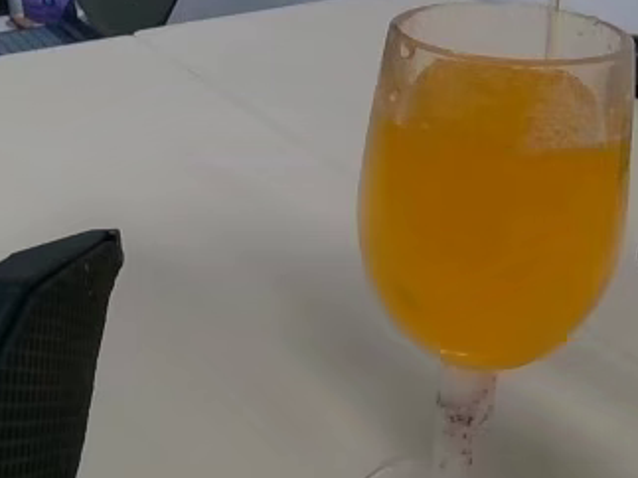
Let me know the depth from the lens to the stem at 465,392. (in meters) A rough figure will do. 0.23 meters
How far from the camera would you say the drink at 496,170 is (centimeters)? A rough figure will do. 18 centimeters
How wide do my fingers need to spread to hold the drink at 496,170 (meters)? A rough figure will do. 0.07 meters
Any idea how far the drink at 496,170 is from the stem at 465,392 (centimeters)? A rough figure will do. 8 centimeters
